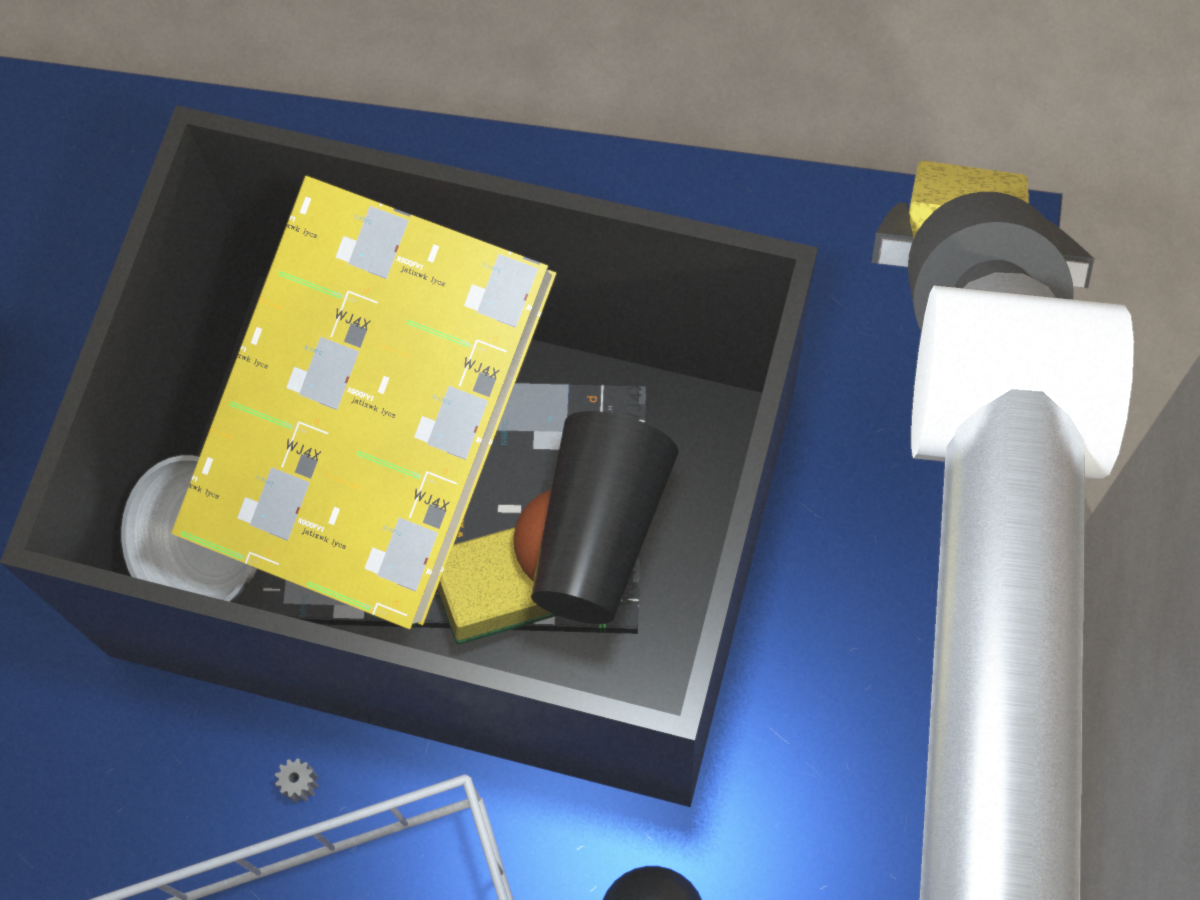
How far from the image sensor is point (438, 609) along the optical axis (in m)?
1.25

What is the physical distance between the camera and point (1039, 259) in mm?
966

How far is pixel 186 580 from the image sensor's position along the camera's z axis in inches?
46.36

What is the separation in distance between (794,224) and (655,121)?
0.92m

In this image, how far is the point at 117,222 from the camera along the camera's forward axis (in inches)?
54.18

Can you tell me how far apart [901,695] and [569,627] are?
222 millimetres

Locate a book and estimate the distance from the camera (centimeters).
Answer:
[363, 402], 108.0 centimeters

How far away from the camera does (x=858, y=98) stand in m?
2.25

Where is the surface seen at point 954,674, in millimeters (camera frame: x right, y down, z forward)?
(144, 91, 768)

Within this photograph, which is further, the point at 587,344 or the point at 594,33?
the point at 594,33

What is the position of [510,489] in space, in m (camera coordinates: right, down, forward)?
(-0.060, 0.027, 1.276)

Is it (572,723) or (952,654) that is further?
(572,723)

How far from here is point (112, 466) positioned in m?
1.16

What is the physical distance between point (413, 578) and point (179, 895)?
28.1 cm

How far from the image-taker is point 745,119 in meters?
2.24

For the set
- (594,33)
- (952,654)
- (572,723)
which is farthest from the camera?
(594,33)

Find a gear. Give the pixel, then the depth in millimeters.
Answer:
[295, 774], 1219 millimeters

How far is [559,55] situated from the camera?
7.477 feet

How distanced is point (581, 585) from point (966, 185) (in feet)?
1.08
